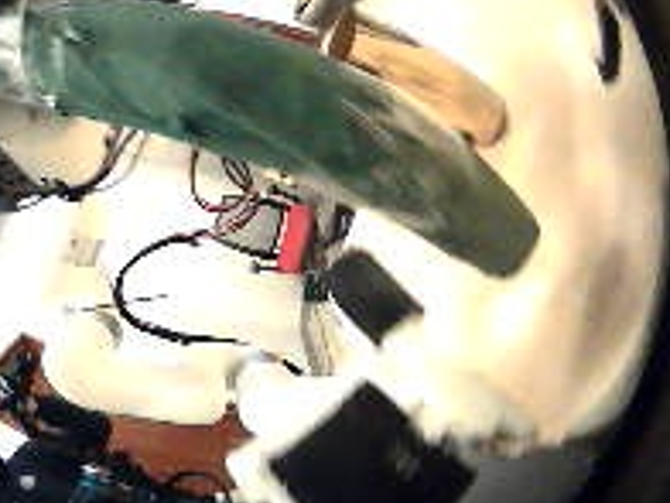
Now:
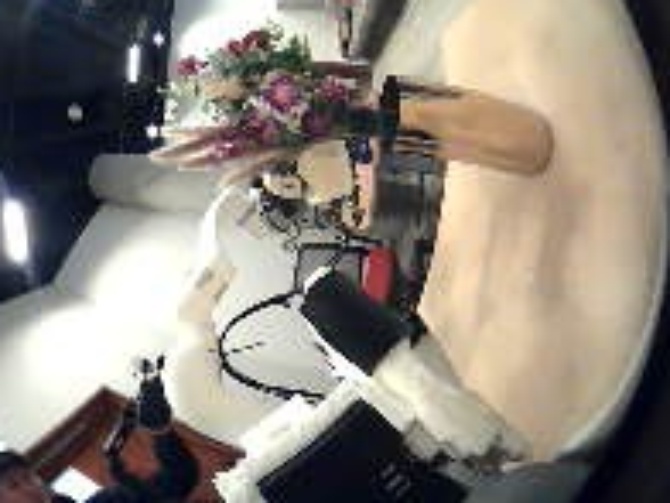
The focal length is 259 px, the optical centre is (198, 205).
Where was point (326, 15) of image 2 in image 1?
out of view
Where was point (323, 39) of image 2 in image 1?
out of view
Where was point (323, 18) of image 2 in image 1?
out of view
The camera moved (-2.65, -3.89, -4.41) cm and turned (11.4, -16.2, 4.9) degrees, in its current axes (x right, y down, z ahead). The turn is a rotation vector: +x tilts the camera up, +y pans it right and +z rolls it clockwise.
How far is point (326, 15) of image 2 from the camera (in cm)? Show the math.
In image 1: out of view, so can't triangulate
Estimated depth: about 307.3 cm
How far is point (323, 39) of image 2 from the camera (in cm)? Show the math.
In image 1: out of view, so can't triangulate
Estimated depth: about 318.2 cm
